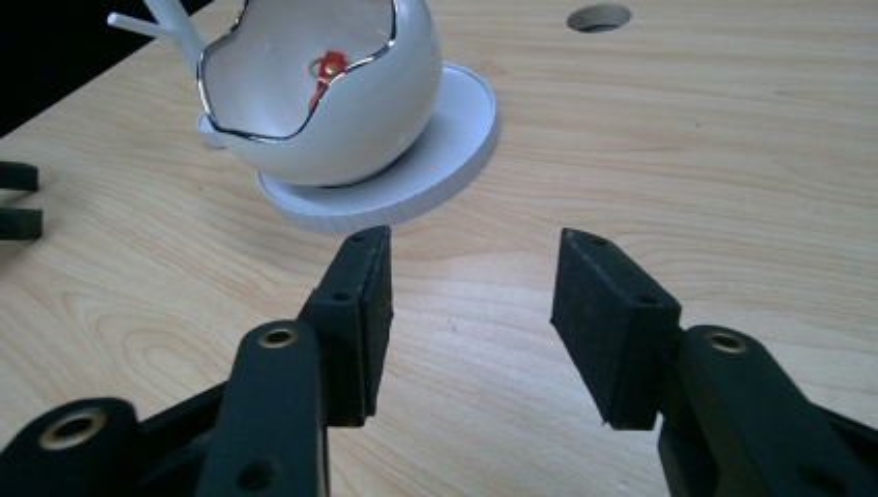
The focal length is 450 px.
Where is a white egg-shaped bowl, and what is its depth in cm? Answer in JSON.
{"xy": [317, 139], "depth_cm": 21.3}
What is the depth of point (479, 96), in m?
0.302
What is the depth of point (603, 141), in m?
0.266
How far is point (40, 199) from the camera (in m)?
0.376
